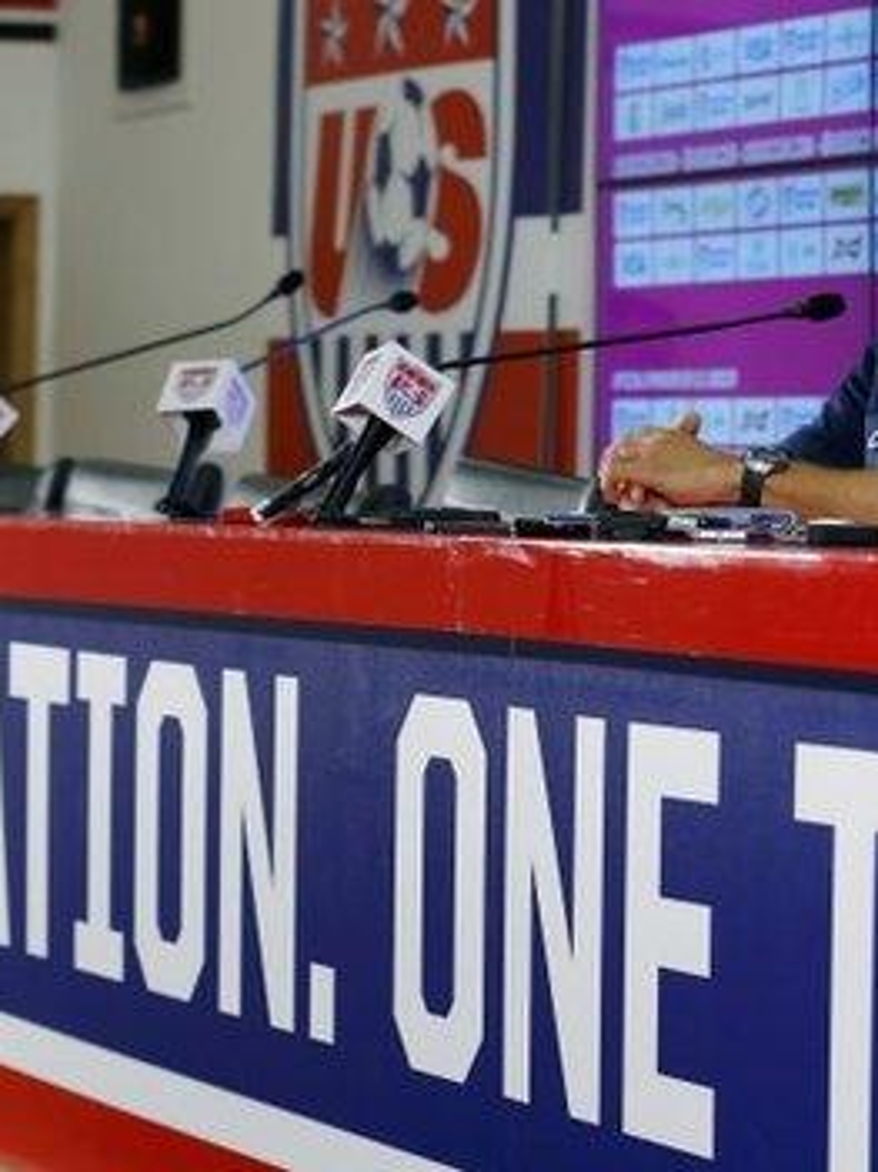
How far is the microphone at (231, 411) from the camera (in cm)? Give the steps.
Edges: (398, 290), (178, 519)
Real size across the view ≈ 32.3 cm
Size in pixels = √((398 − 178)² + (519 − 290)²) = 318 px
Focal length ≈ 7360 px
Depth = focal length × real size ÷ size in pixels = 7360 × 32.3 ÷ 318 = 747.6 cm
